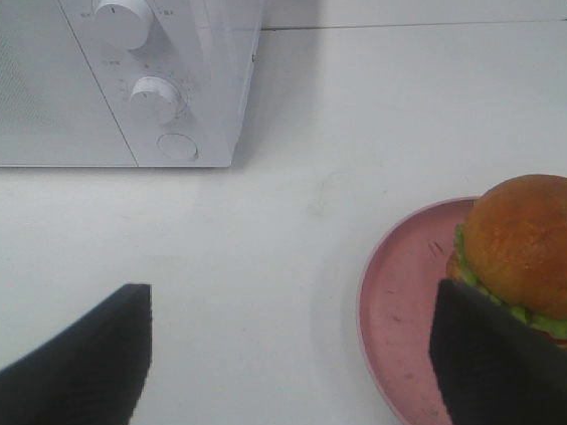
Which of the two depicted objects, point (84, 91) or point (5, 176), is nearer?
point (84, 91)

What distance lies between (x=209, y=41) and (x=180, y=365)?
0.243 metres

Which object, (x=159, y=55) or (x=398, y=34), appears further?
(x=398, y=34)

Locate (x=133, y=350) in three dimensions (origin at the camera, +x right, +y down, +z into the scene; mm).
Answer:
(-31, 28, 107)

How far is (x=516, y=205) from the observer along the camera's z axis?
324 mm

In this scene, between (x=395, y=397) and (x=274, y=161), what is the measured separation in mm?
243

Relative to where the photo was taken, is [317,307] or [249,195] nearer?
[317,307]

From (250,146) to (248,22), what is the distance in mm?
133

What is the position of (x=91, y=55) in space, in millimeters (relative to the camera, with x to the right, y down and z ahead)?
(-143, -118, 376)

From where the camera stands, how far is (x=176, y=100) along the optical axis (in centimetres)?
39.3

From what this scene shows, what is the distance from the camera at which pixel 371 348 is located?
366 mm

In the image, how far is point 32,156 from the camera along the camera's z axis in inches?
18.94

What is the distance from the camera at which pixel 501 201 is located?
33.4cm

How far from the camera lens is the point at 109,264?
0.437 metres

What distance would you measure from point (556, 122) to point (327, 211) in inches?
9.94

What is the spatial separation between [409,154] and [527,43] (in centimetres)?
22.8

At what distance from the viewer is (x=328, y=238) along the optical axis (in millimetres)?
433

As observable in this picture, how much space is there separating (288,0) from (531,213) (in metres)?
0.456

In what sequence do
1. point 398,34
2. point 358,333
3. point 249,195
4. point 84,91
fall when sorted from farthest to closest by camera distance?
point 398,34
point 249,195
point 84,91
point 358,333

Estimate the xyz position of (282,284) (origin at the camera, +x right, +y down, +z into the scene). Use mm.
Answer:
(0, 58, 410)

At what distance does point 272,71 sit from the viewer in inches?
22.64

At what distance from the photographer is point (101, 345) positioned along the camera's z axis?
0.300 feet

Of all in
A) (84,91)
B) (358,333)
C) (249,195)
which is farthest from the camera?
(249,195)
